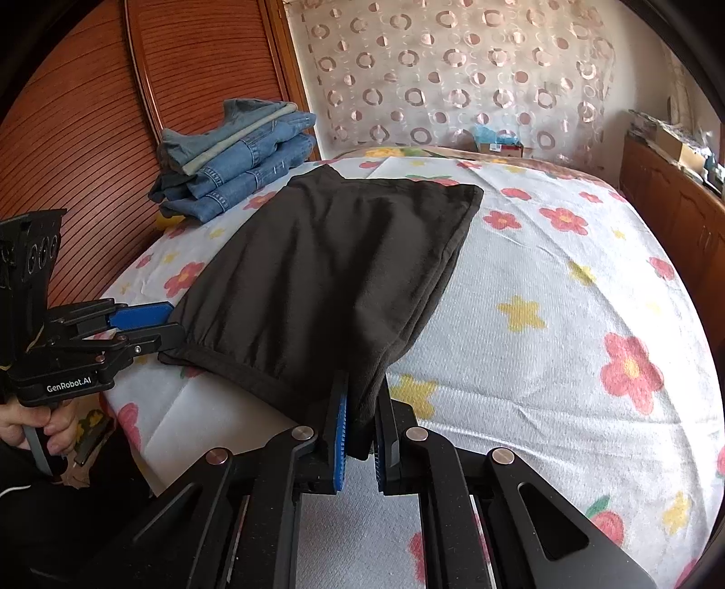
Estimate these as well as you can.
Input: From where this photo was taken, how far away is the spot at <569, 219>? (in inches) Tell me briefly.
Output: The spot at <569, 219> has a depth from the camera of 9 in.
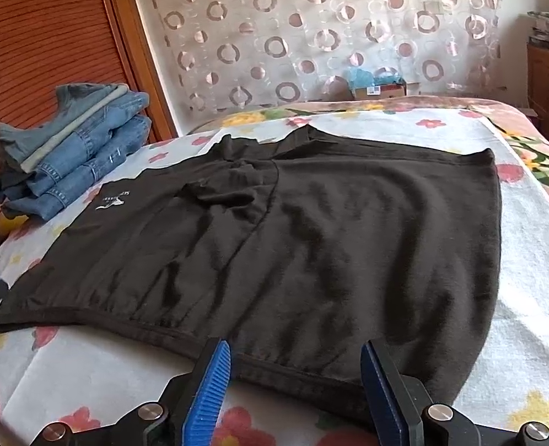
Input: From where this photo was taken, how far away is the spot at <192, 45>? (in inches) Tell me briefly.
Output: The spot at <192, 45> has a depth from the camera of 80 in.
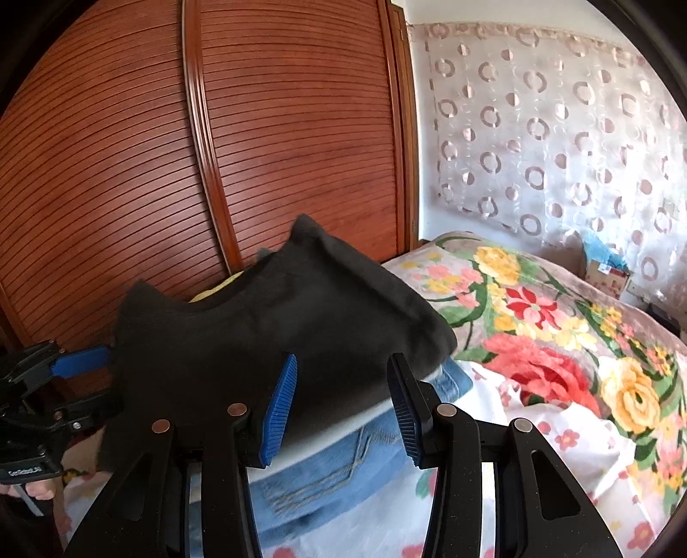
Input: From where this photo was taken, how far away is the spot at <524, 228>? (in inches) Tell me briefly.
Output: The spot at <524, 228> has a depth from the camera of 53 in.
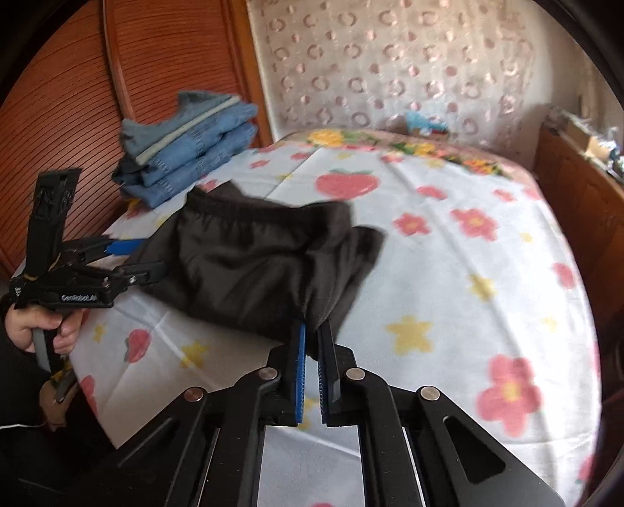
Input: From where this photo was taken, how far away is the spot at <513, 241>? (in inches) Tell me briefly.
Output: The spot at <513, 241> has a depth from the camera of 8 in.
